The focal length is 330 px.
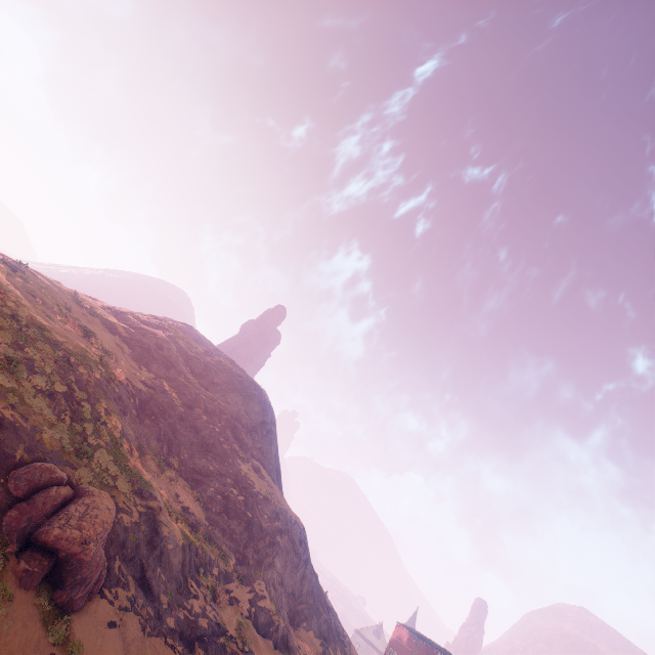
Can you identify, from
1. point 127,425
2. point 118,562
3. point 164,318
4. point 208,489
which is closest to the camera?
point 118,562

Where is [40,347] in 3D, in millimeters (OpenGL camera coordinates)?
(-17161, -1193, -19578)

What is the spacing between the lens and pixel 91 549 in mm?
12820

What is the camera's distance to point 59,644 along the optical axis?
1101 cm

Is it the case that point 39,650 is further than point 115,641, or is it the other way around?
point 115,641

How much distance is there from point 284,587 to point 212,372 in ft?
94.4

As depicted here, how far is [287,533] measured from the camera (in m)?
35.7

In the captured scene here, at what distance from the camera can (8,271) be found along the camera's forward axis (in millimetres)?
24188

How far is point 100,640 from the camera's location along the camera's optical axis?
41.0 feet

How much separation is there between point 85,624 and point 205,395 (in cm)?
3068

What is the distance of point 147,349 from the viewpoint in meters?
38.7

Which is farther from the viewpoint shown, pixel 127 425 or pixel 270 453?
pixel 270 453

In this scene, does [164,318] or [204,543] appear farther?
[164,318]

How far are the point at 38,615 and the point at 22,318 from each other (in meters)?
16.1

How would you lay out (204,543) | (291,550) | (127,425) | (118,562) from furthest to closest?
1. (291,550)
2. (127,425)
3. (204,543)
4. (118,562)

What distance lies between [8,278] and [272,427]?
1549 inches

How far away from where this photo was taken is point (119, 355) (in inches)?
1256

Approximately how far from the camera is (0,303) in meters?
18.9

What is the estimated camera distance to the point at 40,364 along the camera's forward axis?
60.7 feet

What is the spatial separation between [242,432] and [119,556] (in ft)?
93.6

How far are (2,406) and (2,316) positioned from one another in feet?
23.7

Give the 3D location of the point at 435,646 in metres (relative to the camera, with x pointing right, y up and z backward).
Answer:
(16.27, -48.03, -49.34)

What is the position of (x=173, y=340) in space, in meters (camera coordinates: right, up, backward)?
(-21.93, -1.82, -46.62)
